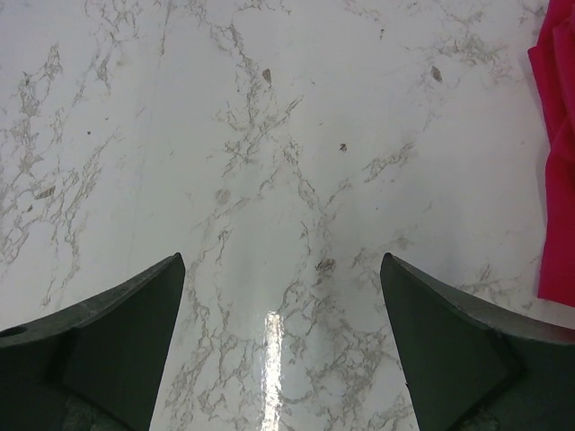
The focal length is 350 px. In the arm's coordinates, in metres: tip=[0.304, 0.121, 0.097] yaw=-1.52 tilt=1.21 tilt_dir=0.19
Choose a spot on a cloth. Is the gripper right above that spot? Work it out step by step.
Cloth: at (552, 57)
Spot straight below the gripper: (325, 288)
Offset right in the picture ~ 0.143 m
Offset up in the picture ~ 0.123 m
Picture right, in the arm's axes = (cos(yaw), sin(yaw)) = (cos(-1.52), sin(-1.52)) = (0.051, -0.999)
Picture up, in the arm's axes = (-sin(yaw), cos(yaw)) = (0.999, 0.051)
Move = offset right * picture right + offset up * picture up = 0.143 * (0.051, -0.999) + 0.123 * (0.999, 0.051) = (0.130, -0.137) m
Goal = tip + move = (0.304, 0.121) + (0.130, -0.137) = (0.434, -0.016) m
Length of the move = sqrt(0.130**2 + (-0.137)**2) = 0.189 m
Lined up (within 0.02 m)? 0.189 >= 0.02, so no
